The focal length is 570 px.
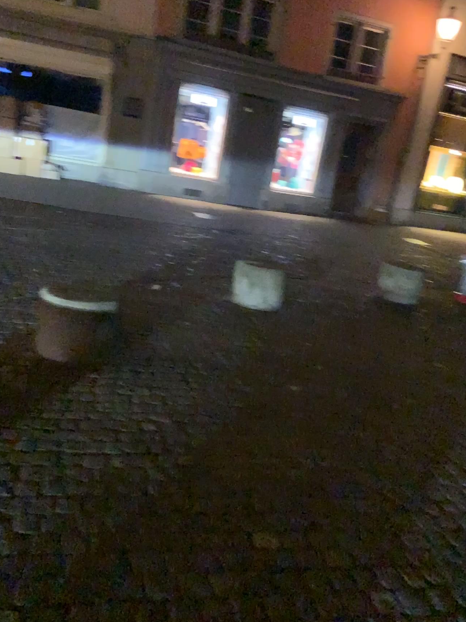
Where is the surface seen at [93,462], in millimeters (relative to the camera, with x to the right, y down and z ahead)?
(-580, 633, 2417)

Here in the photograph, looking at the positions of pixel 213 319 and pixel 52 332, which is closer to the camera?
pixel 52 332

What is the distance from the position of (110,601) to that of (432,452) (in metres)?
1.92

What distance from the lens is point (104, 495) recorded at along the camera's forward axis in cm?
221

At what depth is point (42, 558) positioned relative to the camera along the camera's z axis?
186cm

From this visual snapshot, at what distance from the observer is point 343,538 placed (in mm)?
2175

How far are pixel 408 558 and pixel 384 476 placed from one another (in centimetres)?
60

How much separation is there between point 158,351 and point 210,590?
6.94ft

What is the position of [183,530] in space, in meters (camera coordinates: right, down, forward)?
(-0.18, 0.79, 2.09)

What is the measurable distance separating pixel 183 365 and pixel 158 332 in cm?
59

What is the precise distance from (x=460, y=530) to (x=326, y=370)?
174 centimetres

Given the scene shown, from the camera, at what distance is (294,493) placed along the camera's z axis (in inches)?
96.0

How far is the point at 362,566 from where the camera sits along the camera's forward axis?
6.68 ft

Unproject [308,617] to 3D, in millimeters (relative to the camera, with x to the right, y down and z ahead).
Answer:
(231, 943, 1787)

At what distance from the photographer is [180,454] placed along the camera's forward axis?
2586mm

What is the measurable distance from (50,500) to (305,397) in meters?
1.74

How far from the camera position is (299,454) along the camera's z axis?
2.77 meters

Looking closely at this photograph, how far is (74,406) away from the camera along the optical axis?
9.49 ft

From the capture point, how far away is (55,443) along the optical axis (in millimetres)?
2520
